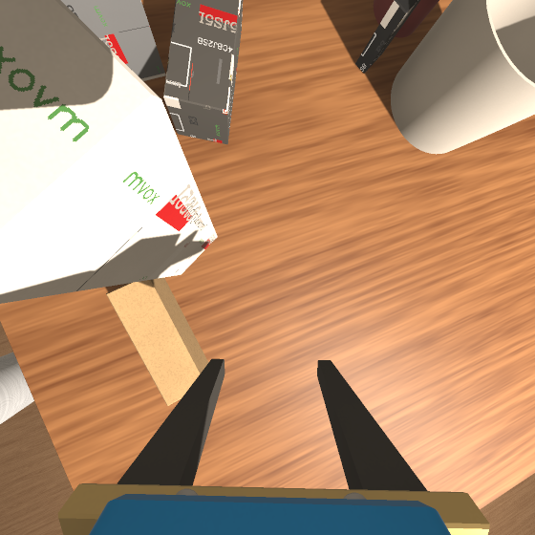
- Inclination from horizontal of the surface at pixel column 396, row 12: 89°
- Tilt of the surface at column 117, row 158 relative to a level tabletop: 90°
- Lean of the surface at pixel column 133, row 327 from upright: 90°
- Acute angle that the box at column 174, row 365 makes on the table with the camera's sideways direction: 64°
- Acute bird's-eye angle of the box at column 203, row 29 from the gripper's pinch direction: 84°
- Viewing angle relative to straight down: 10°
